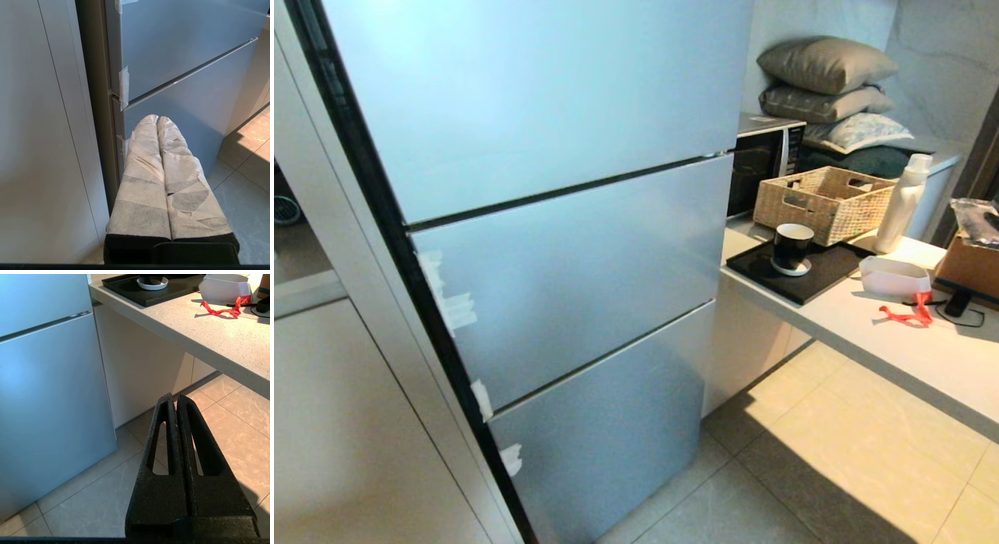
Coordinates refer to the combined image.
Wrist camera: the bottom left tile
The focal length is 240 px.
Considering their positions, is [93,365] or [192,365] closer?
[93,365]

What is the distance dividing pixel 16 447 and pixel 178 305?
0.78 meters

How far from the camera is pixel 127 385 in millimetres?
1279

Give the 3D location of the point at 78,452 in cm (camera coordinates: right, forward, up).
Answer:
(-27.4, 121.7, -21.4)

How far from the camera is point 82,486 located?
128.6 cm

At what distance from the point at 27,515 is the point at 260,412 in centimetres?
149.2

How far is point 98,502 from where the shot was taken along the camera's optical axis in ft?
4.00

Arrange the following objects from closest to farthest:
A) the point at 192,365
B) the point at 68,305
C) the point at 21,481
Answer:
the point at 68,305, the point at 21,481, the point at 192,365

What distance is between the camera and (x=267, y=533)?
1.05m

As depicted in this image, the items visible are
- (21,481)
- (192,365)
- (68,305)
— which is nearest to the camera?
(68,305)

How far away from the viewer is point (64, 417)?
103.1 cm

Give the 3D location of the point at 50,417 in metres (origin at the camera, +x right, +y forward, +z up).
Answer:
(-0.331, 0.993, -0.034)

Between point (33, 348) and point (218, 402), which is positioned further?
point (218, 402)

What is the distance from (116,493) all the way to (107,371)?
0.61 m

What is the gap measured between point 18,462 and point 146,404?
74.2 cm

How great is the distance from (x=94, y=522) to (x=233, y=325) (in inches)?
40.17

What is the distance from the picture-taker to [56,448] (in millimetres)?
1104

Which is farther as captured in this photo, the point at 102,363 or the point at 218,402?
the point at 218,402

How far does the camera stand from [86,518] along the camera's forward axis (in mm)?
1167

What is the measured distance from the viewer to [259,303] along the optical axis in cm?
66.7

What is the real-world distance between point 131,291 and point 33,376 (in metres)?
0.43

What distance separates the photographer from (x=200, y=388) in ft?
5.87

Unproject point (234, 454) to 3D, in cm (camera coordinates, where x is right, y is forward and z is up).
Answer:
(57.5, 136.3, -26.4)
